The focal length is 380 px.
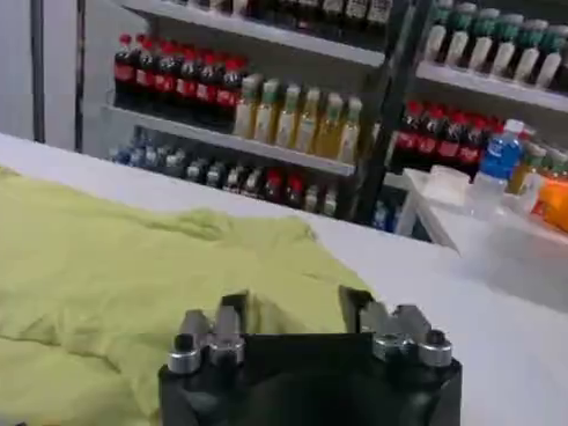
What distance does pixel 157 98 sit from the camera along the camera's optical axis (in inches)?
52.14

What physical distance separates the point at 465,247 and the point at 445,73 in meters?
0.797

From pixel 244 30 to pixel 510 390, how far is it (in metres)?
1.207

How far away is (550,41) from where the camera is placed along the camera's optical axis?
116.9 centimetres

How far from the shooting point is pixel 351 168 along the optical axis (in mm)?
1289

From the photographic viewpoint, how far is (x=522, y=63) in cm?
118.9

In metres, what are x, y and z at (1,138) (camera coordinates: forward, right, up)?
(0.613, -0.451, 0.119)

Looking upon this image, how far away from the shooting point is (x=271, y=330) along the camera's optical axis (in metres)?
0.313

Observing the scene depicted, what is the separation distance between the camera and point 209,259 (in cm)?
40.1

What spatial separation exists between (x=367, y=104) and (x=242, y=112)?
1.365 ft

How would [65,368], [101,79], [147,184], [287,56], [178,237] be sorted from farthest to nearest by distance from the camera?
[287,56] → [101,79] → [147,184] → [178,237] → [65,368]

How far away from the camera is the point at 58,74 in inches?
75.70

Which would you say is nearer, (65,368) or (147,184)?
(65,368)

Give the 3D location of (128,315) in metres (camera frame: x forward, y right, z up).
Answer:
(0.297, -0.121, -0.080)

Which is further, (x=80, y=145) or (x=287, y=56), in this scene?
(x=287, y=56)

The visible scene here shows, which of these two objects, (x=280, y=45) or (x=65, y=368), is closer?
(x=65, y=368)

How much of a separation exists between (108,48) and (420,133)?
1123mm

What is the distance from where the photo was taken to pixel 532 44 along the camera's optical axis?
117.8 centimetres

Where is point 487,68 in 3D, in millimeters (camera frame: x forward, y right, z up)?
(1217, 651, 460)

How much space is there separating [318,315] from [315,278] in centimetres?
6.7

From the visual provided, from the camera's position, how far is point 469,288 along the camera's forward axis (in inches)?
18.86

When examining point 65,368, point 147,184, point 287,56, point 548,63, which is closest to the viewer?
point 65,368

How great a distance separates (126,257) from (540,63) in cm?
136.6
